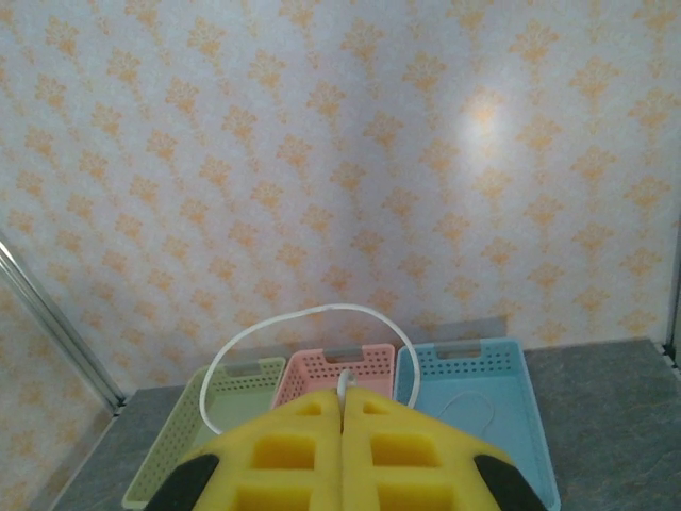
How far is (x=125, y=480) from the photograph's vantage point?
30.76 inches

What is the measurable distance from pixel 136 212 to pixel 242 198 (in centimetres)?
20.9

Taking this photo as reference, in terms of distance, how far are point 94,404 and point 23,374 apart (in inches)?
7.43

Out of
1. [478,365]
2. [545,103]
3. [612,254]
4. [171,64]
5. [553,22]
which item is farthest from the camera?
[478,365]

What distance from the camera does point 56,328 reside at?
2.946 feet

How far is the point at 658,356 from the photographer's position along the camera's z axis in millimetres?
695

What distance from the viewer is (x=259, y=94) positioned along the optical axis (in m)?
0.617

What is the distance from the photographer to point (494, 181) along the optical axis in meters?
0.636

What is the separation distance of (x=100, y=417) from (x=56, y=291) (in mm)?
332

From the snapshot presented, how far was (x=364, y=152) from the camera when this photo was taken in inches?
25.24

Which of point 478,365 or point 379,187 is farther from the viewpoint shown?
point 478,365

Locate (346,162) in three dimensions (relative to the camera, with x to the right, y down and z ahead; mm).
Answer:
(2, -140, 652)

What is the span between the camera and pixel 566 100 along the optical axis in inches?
22.18

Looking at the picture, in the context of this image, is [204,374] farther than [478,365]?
Yes

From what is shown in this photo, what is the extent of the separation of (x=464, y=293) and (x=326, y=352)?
0.287m

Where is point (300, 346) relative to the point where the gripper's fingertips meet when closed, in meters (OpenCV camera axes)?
(-0.092, 0.161, 0.772)

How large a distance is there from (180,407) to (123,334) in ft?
0.800

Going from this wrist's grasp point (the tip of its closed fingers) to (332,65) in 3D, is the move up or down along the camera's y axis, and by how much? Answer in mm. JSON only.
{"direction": "up", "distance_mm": 297}

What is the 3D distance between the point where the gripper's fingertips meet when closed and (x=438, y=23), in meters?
0.569

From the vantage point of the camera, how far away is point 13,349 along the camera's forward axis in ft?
2.709

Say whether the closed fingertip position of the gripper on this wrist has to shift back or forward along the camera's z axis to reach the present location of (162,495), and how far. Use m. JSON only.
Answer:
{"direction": "back", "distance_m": 0.039}

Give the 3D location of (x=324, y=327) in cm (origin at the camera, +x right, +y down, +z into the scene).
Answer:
(-4.1, 15.0, 83.1)

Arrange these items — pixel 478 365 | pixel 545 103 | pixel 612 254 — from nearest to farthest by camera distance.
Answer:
pixel 545 103 < pixel 612 254 < pixel 478 365

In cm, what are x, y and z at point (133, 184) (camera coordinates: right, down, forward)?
(-37.0, -11.8, 72.5)

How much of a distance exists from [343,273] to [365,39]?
38.3cm

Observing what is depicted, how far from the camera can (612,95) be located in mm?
552
